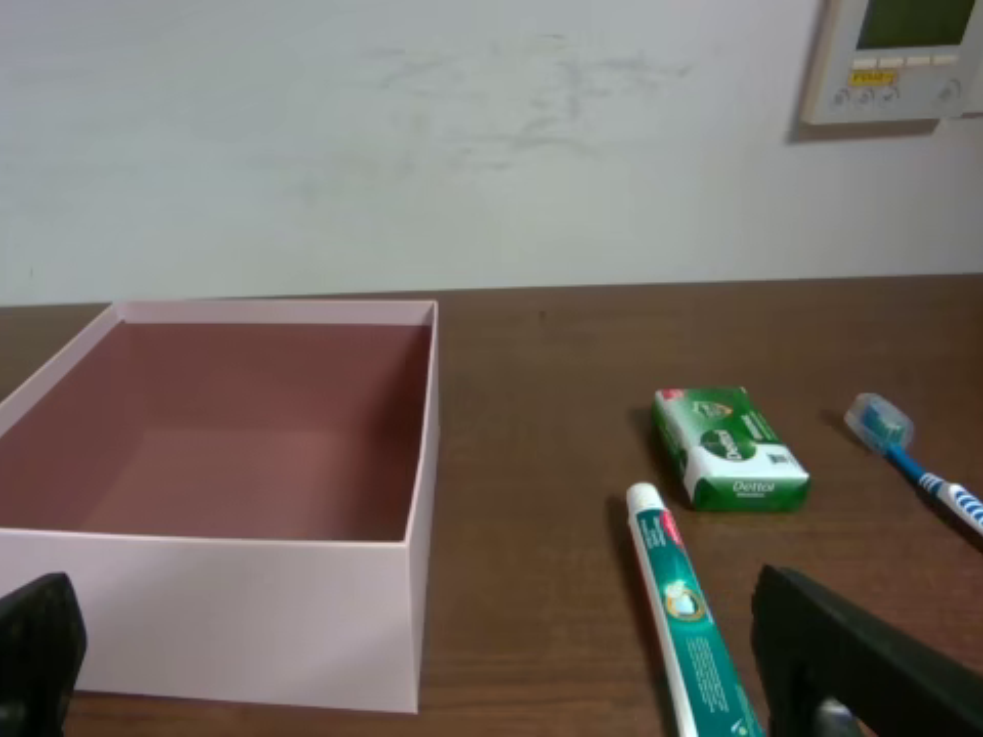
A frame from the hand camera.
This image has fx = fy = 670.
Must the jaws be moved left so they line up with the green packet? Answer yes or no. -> No
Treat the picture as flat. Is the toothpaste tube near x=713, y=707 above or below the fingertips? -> In the picture, the toothpaste tube near x=713, y=707 is below the fingertips.
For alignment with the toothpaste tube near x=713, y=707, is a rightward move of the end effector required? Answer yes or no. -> Yes
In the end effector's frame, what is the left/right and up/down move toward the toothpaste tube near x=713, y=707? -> You'd move 0.114 metres right and 0.143 metres down.
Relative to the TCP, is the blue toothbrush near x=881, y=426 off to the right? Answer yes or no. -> Yes
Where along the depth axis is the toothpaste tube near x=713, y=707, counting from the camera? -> Roughly 0.241 metres from the viewpoint.
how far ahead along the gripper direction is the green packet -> 0.215 metres from the fingertips.
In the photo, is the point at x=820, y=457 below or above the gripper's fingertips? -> The point at x=820, y=457 appears above the gripper's fingertips in the photo.
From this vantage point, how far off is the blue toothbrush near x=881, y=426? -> That's 0.387 metres.
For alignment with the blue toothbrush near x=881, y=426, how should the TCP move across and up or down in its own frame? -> You'd move 0.281 metres right and 0.122 metres down.
